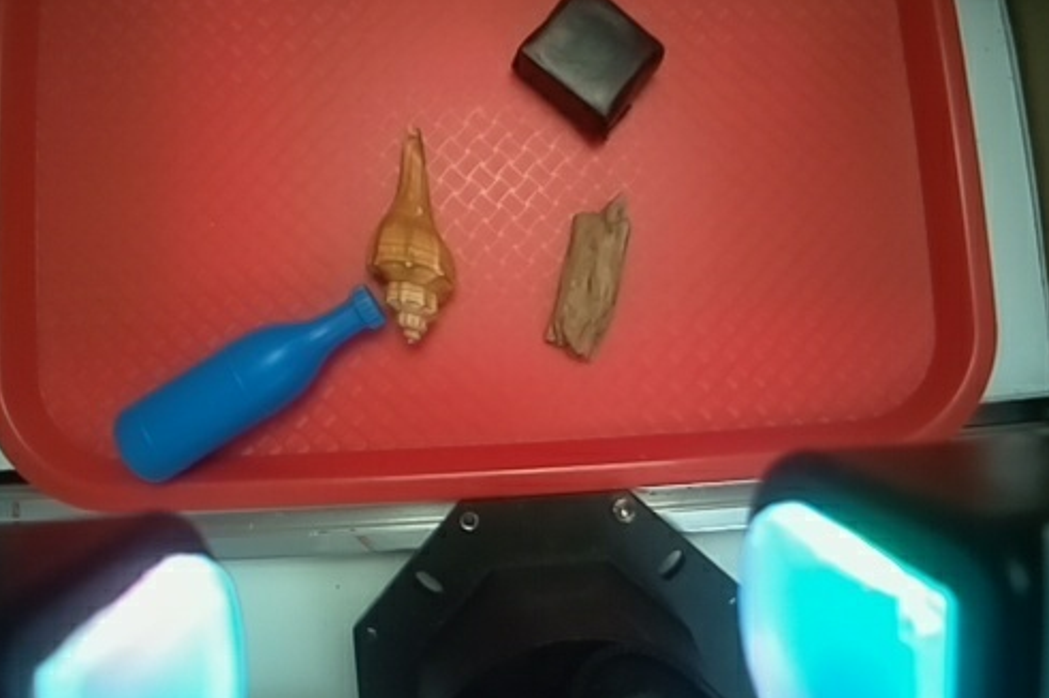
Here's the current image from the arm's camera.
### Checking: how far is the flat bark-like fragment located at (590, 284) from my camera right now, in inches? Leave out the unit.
10.8

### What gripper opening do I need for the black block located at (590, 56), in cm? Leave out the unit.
4.6

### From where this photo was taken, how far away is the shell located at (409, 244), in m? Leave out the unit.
0.263

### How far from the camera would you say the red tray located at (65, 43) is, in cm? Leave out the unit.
28.7

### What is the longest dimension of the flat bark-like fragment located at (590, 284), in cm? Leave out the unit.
6.3

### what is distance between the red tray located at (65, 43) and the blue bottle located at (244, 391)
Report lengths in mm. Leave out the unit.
173

